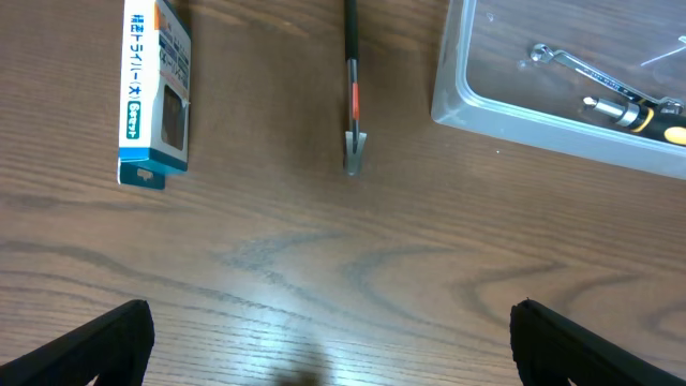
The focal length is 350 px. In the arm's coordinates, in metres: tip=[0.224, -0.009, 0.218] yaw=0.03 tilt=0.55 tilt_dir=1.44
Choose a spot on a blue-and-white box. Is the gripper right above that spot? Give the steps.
Blue-and-white box: at (155, 44)
Going straight down, the gripper lands at: (320, 251)
Error right in the image ≈ -0.122 m
Error up in the image ≈ 0.154 m
Image right, in the arm's axes = (cos(yaw), sin(yaw)) = (cos(0.03), sin(0.03)) = (1.000, 0.030)
Image up, in the arm's axes = (-sin(yaw), cos(yaw)) = (-0.030, 1.000)
Move = error right × image right + error up × image up = -0.122 × (1.000, 0.030) + 0.154 × (-0.030, 1.000) = (-0.127, 0.150) m
Target = tip + move = (0.224, -0.009) + (-0.127, 0.150) = (0.097, 0.141) m
Distance to move = √((-0.127)² + 0.150²) = 0.197 m
Lined up (within 0.02 m)? 0.197 ≥ 0.02, so no
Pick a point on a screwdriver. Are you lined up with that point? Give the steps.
Screwdriver: at (660, 127)
Going straight down, the gripper lands at: (320, 251)
Error right in the image ≈ 0.334 m
Error up in the image ≈ 0.123 m
Image right, in the arm's axes = (cos(yaw), sin(yaw)) = (cos(0.03), sin(0.03)) = (1.000, 0.030)
Image up, in the arm's axes = (-sin(yaw), cos(yaw)) = (-0.030, 1.000)
Move = error right × image right + error up × image up = 0.334 × (1.000, 0.030) + 0.123 × (-0.030, 1.000) = (0.330, 0.133) m
Target = tip + move = (0.224, -0.009) + (0.330, 0.133) = (0.554, 0.124) m
Distance to move = √(0.330² + 0.133²) = 0.356 m
Lined up (within 0.02 m)? 0.356 ≥ 0.02, so no
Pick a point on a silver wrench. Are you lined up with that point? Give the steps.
Silver wrench: at (541, 55)
Going straight down, the gripper lands at: (320, 251)
Error right in the image ≈ 0.224 m
Error up in the image ≈ 0.200 m
Image right, in the arm's axes = (cos(yaw), sin(yaw)) = (cos(0.03), sin(0.03)) = (1.000, 0.030)
Image up, in the arm's axes = (-sin(yaw), cos(yaw)) = (-0.030, 1.000)
Move = error right × image right + error up × image up = 0.224 × (1.000, 0.030) + 0.200 × (-0.030, 1.000) = (0.218, 0.207) m
Target = tip + move = (0.224, -0.009) + (0.218, 0.207) = (0.442, 0.198) m
Distance to move = √(0.218² + 0.207²) = 0.301 m
Lined up (within 0.02 m)? 0.301 ≥ 0.02, so no
